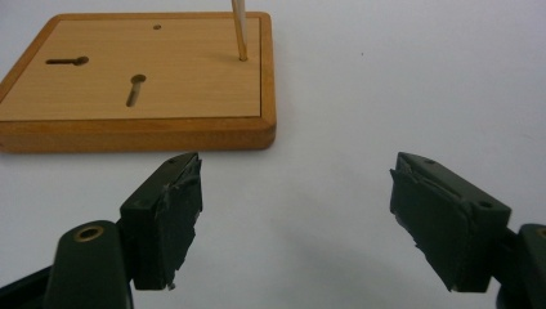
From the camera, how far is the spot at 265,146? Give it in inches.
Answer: 6.7 inches
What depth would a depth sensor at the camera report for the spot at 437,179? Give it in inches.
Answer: 3.1 inches
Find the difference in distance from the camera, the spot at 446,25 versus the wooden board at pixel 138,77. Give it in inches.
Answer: 2.7 inches
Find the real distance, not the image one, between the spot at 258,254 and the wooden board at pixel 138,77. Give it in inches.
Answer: 5.3 inches
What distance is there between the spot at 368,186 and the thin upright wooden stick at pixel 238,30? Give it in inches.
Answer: 4.8 inches
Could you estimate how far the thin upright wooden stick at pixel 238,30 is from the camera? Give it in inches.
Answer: 6.8 inches
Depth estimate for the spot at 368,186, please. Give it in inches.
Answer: 6.3 inches
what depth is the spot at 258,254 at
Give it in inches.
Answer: 5.5 inches
